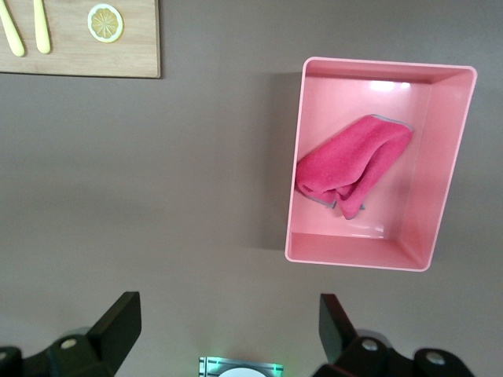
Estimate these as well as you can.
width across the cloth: 4 inches.
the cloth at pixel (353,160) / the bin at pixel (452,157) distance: 6 inches.
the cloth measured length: 7 inches.
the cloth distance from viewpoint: 21 inches.
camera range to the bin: 18 inches.
